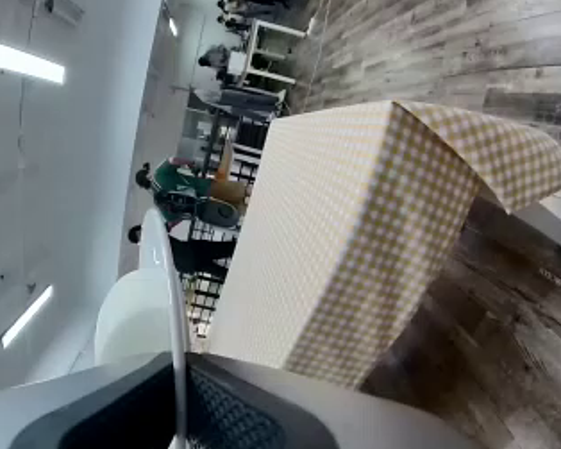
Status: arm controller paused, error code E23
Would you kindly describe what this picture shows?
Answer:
It is a sideways view of a large indoor room with a wood-look floor, a table under a checkered cloth, people in the background, and a gripper with a white rounded object at the edge.
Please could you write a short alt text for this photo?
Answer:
A sideways gripper-camera view of a table with a yellow and white checkered cloth in a bright room.
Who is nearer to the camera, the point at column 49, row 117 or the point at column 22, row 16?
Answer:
The point at column 22, row 16.
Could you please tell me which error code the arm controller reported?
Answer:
The arm controller reported error code E23.
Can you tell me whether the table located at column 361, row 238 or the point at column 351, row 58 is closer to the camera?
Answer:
The table located at column 361, row 238.
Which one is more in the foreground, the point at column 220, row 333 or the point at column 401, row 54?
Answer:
The point at column 220, row 333.
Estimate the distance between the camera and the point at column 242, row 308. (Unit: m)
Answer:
Approx. 0.86 m.
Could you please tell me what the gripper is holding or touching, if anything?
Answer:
A white, rounded object with a thin rim
